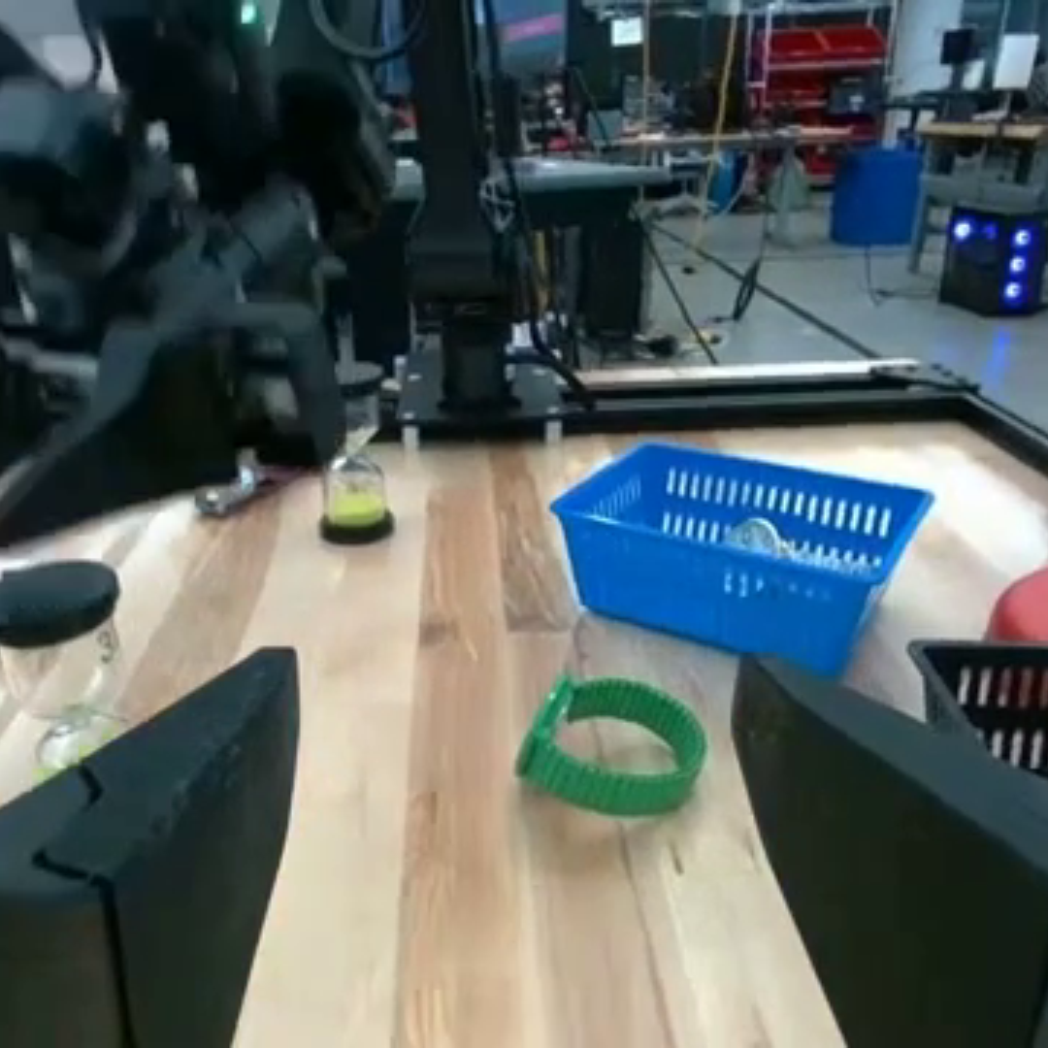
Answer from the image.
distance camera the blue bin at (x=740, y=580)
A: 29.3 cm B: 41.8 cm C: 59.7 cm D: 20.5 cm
B
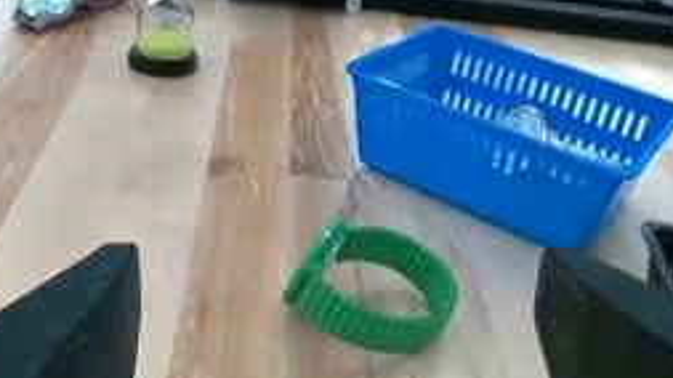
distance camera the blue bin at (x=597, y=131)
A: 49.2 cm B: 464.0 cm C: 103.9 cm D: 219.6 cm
A
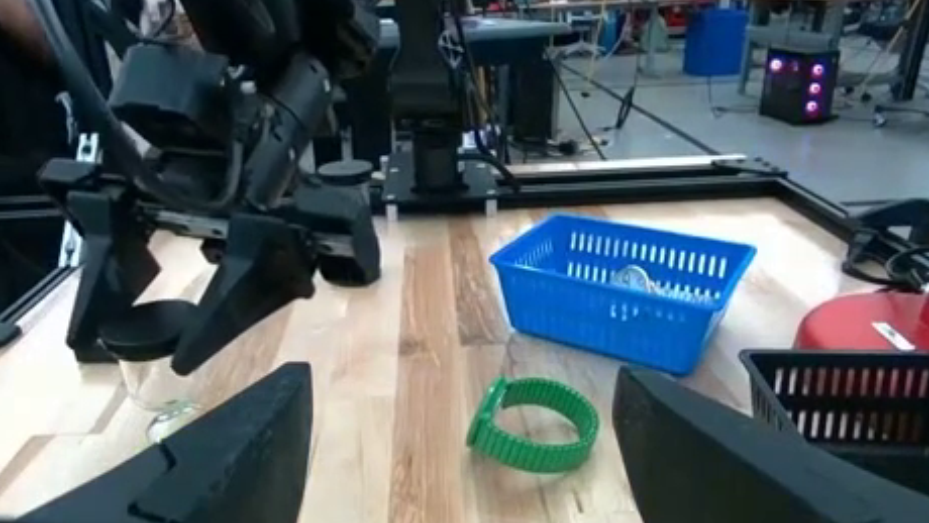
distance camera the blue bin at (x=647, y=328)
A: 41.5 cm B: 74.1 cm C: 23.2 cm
A
